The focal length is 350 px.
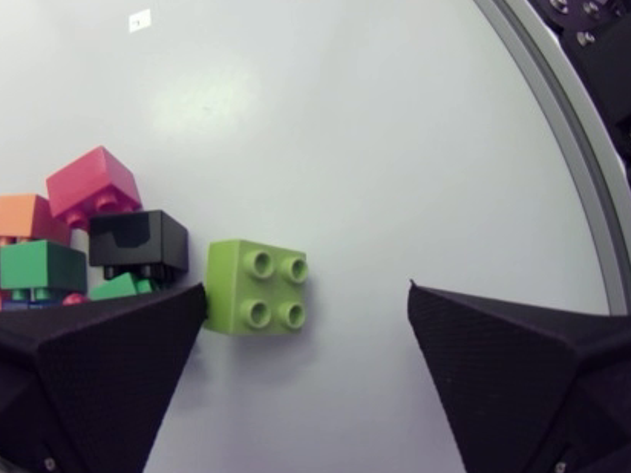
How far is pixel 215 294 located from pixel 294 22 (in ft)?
0.50

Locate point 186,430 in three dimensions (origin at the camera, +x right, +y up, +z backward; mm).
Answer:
(-55, -86, -127)

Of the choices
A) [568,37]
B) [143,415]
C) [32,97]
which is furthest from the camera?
[32,97]

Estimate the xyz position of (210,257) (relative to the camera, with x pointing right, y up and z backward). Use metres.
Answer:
(-0.037, -0.008, -0.120)

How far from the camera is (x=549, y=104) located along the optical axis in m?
0.16

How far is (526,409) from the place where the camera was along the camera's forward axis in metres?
0.05

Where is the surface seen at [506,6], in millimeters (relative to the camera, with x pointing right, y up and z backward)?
(123, 141, -160)

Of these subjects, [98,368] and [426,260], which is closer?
[98,368]

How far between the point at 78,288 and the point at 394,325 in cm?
13.9

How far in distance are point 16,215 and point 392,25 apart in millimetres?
220

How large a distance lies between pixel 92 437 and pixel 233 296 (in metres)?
0.07

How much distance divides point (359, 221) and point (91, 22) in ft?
0.72

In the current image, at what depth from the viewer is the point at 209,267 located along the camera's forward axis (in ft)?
0.39

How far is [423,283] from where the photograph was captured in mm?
145

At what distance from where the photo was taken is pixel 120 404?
60 mm

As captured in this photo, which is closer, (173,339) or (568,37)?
(173,339)

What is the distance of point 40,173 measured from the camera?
14.4 cm

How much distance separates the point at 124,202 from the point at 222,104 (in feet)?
0.22

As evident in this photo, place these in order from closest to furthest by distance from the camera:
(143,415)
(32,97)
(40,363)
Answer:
(40,363) → (143,415) → (32,97)

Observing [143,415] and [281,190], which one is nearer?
[143,415]

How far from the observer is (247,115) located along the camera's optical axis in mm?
156

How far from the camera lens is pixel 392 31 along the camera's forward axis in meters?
0.17

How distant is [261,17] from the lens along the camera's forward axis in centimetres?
16.9
